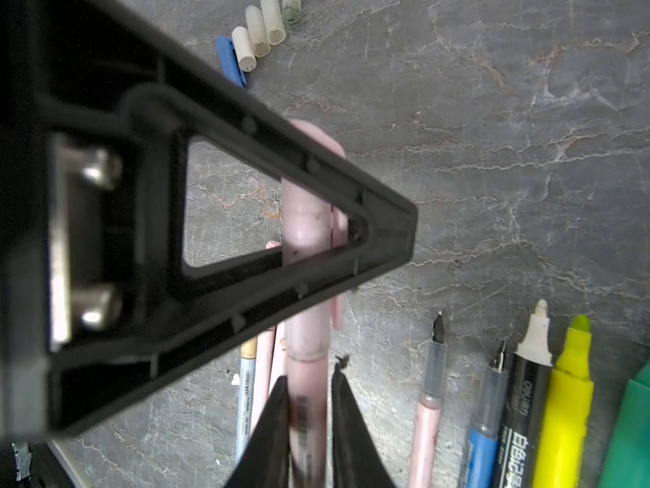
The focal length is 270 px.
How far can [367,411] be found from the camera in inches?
6.79

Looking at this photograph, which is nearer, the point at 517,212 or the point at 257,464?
the point at 257,464

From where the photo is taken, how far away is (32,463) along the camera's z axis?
11.08 inches

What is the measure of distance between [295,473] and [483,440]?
106mm

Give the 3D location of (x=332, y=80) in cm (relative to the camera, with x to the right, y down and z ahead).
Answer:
(0.5, -11.4, 20.2)

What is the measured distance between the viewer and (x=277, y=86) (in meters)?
0.22

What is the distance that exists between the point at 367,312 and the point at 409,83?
0.14 m

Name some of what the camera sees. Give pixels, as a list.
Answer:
- pink pen [306, 236]

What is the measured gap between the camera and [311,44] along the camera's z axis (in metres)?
0.21

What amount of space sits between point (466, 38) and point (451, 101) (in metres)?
0.04

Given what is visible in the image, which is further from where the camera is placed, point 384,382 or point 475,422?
point 384,382

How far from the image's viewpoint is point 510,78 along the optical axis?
0.526 feet

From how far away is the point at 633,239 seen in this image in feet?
0.45

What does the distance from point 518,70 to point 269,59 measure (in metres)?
0.18

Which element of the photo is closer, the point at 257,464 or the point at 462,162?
the point at 257,464

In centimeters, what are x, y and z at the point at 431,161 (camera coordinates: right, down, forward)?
(6.4, -4.8, 17.2)

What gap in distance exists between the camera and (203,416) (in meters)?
0.22

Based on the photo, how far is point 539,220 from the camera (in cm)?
15.0
